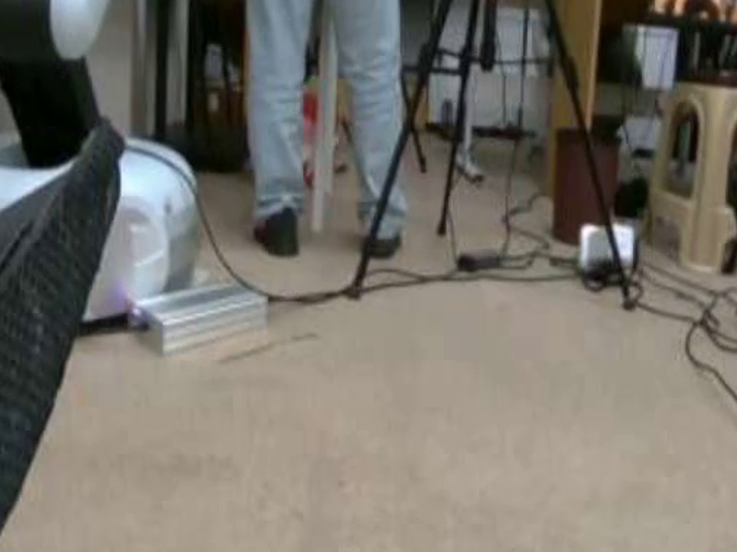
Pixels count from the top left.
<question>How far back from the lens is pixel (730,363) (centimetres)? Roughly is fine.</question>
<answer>154 centimetres</answer>
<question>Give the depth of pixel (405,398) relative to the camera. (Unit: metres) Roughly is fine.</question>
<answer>1.27 metres</answer>
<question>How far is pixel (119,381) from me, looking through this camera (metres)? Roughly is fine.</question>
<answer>1.24 metres</answer>
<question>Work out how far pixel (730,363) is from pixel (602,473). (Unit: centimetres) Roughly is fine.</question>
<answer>61 centimetres</answer>
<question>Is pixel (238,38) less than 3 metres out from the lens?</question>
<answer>nope</answer>
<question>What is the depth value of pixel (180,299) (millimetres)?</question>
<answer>1430 millimetres</answer>
